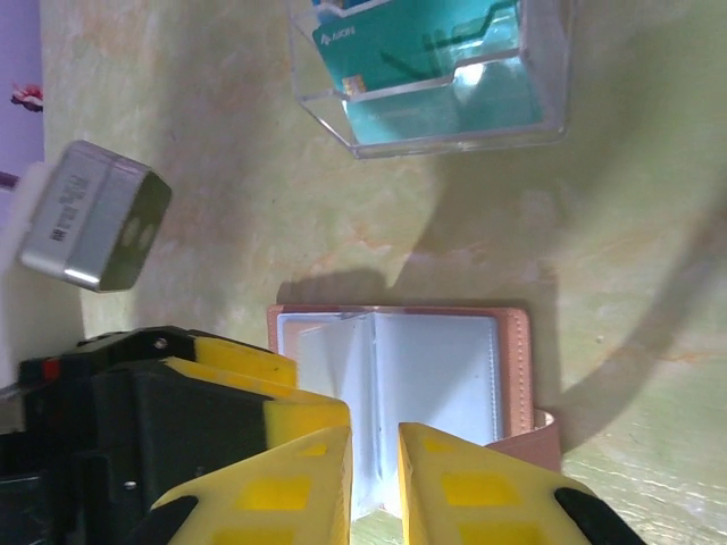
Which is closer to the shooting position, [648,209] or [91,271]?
[91,271]

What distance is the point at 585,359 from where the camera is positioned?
0.547 feet

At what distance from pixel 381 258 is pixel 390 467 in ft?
0.334

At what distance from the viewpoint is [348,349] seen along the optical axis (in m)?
0.225

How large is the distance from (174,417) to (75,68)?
0.507 m

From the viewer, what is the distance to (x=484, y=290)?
191mm

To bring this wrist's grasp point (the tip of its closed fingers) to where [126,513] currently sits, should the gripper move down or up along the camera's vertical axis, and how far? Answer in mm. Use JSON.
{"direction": "down", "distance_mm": 29}

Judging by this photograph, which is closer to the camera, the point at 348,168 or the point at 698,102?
the point at 698,102

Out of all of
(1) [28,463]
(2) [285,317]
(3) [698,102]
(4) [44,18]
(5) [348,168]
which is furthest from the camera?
(4) [44,18]

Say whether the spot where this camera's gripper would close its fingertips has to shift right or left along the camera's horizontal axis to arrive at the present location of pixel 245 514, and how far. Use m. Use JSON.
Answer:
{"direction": "left", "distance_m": 0.018}

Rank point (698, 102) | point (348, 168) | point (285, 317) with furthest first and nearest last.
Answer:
point (285, 317), point (348, 168), point (698, 102)

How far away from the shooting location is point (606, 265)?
16.1cm

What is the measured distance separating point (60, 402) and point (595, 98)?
0.203 meters

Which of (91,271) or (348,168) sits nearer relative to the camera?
(91,271)

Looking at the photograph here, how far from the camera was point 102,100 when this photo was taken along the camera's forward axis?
42.8 centimetres

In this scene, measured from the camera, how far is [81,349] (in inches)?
5.50

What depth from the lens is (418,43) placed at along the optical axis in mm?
167

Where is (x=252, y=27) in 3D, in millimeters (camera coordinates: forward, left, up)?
(284, 74, 159)

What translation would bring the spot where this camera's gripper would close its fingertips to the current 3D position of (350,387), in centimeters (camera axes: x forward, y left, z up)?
(13.2, 1.0, -2.2)

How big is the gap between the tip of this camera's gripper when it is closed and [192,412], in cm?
5.6

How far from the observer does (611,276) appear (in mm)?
161

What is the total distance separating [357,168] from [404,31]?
7.9 cm

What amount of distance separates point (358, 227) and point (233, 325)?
12.7 cm

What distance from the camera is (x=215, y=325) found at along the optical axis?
0.317 meters

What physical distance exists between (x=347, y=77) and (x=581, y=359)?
5.99 inches

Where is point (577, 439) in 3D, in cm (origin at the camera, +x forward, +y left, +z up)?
(16.9, -8.1, -6.4)

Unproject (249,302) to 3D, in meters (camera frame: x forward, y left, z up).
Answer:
(0.292, 0.077, -0.019)
